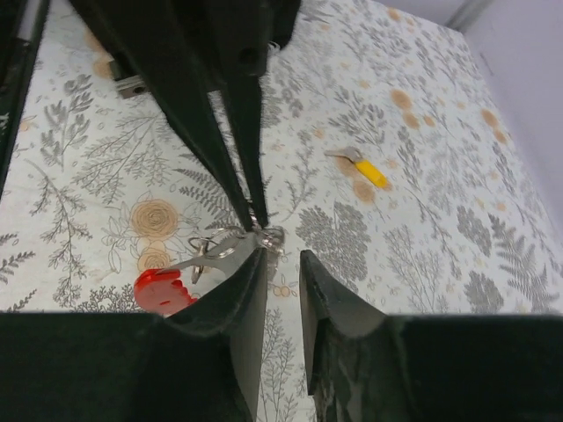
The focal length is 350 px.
**Find a red fob. Give the pixel, then the depth in m.**
(164, 290), 0.20 metres

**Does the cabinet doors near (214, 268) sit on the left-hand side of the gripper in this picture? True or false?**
no cabinet doors in view

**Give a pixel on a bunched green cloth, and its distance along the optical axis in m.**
not in view

